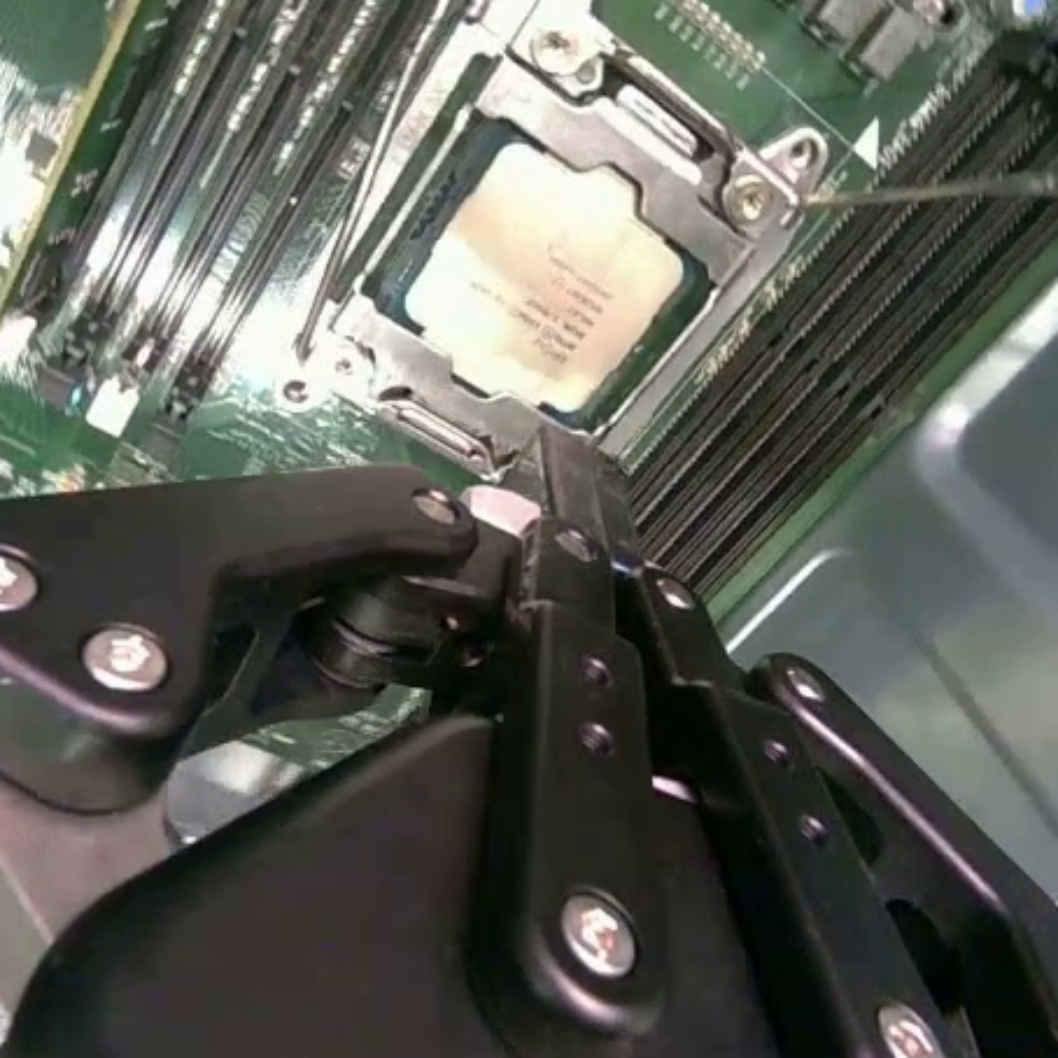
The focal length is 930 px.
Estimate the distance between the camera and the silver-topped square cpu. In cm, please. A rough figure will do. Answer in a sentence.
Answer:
The picture puts the silver-topped square cpu at a depth of 18cm.
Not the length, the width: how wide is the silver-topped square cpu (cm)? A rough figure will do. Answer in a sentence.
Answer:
The silver-topped square cpu measures 4cm across.
